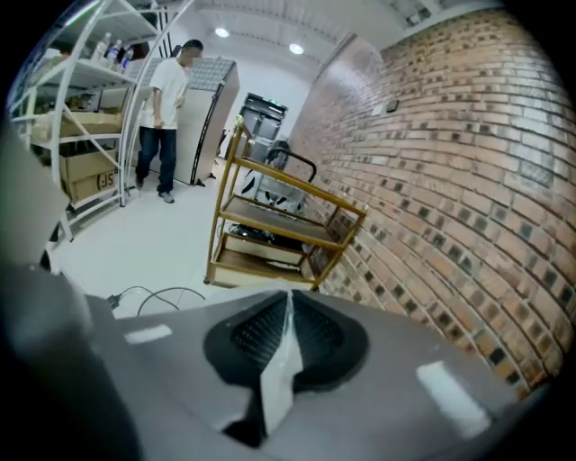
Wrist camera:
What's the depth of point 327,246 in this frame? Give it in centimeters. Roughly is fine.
67 cm
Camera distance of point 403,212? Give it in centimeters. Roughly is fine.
48 cm
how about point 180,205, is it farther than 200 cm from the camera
no
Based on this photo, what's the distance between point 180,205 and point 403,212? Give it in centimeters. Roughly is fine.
174 cm
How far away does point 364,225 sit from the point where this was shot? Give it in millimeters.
672 mm
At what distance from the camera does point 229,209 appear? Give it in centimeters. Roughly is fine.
56 cm
